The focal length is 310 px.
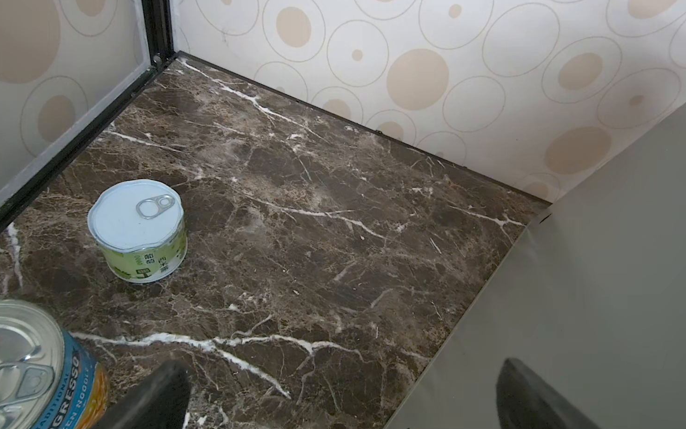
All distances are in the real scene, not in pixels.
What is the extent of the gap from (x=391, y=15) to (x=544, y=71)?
0.858 feet

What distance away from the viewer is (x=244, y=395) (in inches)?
11.60

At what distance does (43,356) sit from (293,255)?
23.6 cm

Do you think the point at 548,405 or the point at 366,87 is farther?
the point at 366,87

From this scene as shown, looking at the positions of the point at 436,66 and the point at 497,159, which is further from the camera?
the point at 497,159

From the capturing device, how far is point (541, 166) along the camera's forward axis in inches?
24.67

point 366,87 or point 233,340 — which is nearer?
point 233,340

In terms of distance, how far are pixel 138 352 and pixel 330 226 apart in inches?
9.52

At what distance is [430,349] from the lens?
14.95 inches

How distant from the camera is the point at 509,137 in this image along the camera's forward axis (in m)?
0.591

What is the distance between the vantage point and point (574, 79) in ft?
1.637

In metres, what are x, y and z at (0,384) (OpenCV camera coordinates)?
(-0.183, 0.084, 0.168)

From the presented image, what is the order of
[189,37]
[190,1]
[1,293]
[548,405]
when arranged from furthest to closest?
[189,37]
[190,1]
[1,293]
[548,405]

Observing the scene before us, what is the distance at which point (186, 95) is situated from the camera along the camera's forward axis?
46.9 centimetres

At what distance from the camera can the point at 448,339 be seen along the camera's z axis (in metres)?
0.383

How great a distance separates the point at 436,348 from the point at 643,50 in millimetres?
504

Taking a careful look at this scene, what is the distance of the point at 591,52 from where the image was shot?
466 mm

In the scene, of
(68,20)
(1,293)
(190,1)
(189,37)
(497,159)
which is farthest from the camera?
(497,159)

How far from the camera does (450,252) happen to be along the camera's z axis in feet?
1.559

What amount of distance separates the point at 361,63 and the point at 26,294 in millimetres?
505

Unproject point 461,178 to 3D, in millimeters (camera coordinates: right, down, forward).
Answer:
(221, -63, 585)

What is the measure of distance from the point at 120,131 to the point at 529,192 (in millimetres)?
748

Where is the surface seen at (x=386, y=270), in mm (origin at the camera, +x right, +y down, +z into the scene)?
(57, 69, 421)
